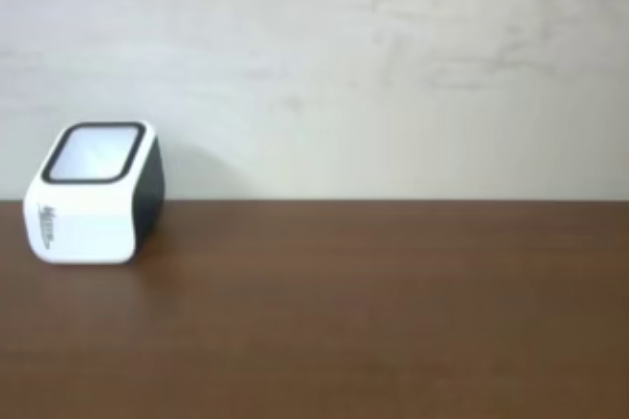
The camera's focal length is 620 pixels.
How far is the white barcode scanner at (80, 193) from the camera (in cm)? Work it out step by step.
Real size ≈ 11.2 cm
Edge pixels: (27, 193), (162, 193)
Size in pixels = 162 - 27 = 135 px
Depth = focal length · real size / size in pixels = 620 · 11.2 / 135 = 51.4 cm
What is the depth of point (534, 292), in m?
0.469
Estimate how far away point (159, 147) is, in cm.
61.5
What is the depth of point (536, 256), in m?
0.522
